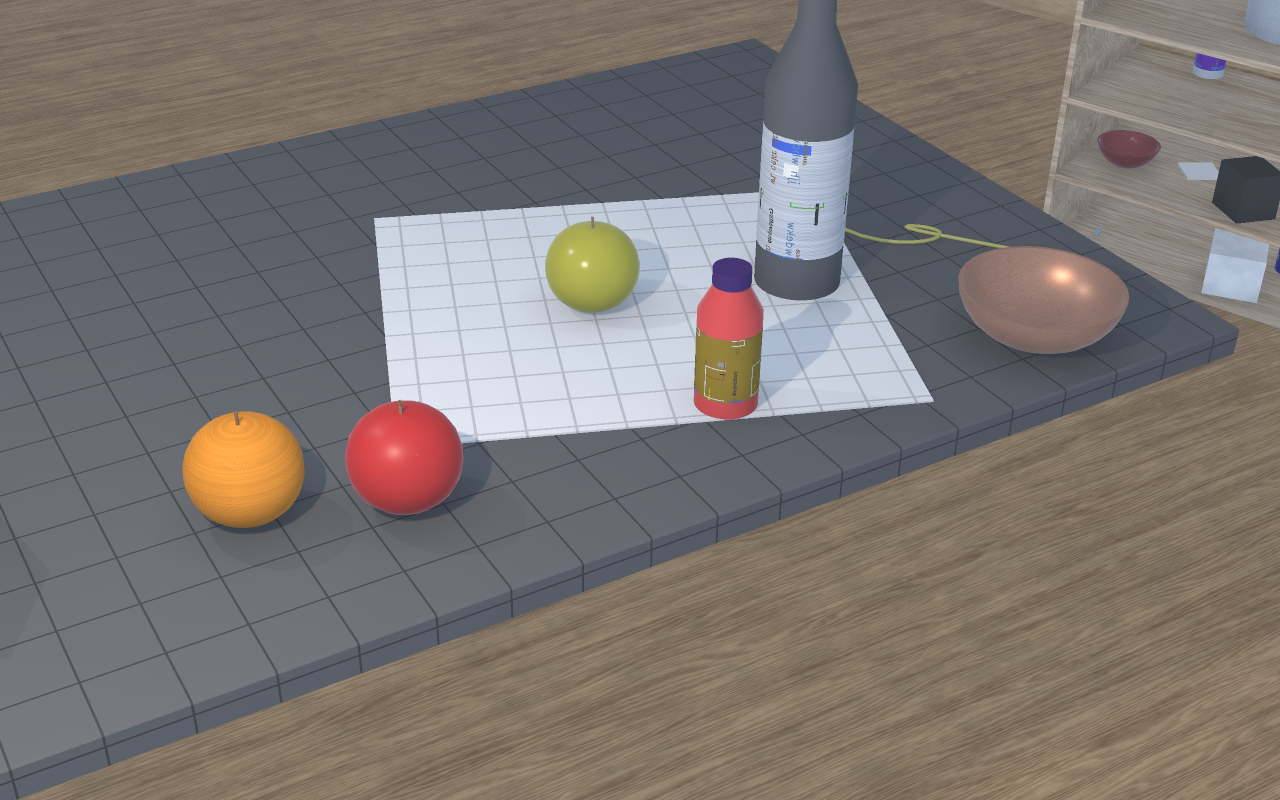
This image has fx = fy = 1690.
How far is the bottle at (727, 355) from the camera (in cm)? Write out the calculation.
Real size ≈ 12.8 cm
Opposite edges: (724, 418), (733, 258)
Apparent size = √((733 - 724)² + (418 - 258)²) = 160 px
Depth = focal length · real size / apparent size = 1690 · 12.8 / 160 = 135.2 cm
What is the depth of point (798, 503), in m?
1.252
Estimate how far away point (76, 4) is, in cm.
397.4
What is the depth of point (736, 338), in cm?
126.8
